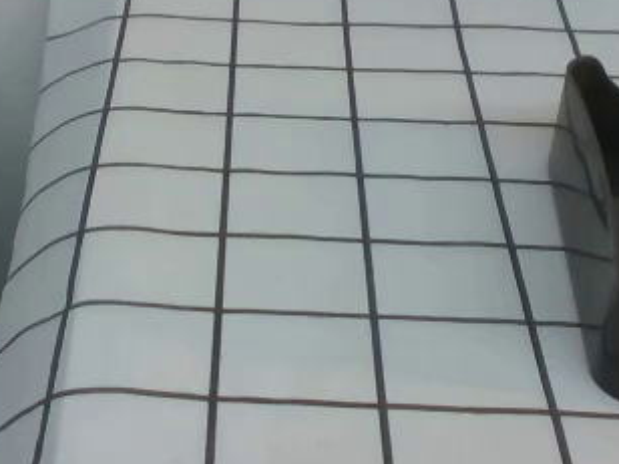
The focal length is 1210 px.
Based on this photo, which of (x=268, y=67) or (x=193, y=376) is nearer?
(x=193, y=376)

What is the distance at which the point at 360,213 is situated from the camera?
1.460ft

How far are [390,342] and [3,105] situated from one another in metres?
0.302

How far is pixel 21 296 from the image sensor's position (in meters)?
0.406

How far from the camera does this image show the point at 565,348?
39.4 centimetres

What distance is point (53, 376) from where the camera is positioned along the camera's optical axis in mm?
372

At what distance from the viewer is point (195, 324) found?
391mm

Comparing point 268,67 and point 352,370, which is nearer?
point 352,370

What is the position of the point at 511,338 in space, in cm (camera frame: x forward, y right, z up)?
(39.7, 6.5, -3.5)

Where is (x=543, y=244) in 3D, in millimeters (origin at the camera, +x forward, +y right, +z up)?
(439, 83, -5)

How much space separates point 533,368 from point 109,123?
0.643 ft

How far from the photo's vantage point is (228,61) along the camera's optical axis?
1.717ft

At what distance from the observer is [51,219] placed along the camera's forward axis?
0.435 metres

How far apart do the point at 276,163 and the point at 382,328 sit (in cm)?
9.8

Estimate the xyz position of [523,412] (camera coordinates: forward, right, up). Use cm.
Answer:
(37.1, 6.5, -5.5)

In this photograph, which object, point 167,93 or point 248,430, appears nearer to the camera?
point 248,430

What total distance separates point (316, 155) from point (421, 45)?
0.098m

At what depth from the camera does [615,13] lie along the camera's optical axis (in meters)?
0.575

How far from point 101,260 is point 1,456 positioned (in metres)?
0.087

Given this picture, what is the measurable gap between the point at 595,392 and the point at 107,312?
0.156 m

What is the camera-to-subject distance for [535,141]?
0.489m
